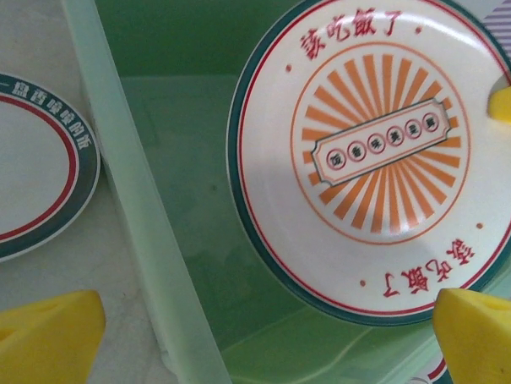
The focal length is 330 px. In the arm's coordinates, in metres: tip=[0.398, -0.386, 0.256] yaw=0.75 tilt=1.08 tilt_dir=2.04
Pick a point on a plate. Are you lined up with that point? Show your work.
Plate: pixel (380, 147)
Going straight down, the gripper lands at: (138, 360)
Error right in the picture: about 0.079 m
Error up in the picture: about 0.095 m
Picture right, in the arm's axes = (cos(yaw), sin(yaw)) = (cos(0.75), sin(0.75)) = (0.732, 0.682)
Picture up, in the arm's axes = (-sin(yaw), cos(yaw)) = (-0.682, 0.732)
Move = error right * picture right + error up * picture up = 0.079 * (0.732, 0.682) + 0.095 * (-0.682, 0.732) = (-0.007, 0.123) m
Target = tip + move = (0.398, -0.386) + (-0.007, 0.123) = (0.391, -0.263) m
Length of the move = sqrt((-0.007)^2 + 0.123^2) = 0.123 m
Lined up (within 0.02 m)? 0.123 >= 0.02, so no
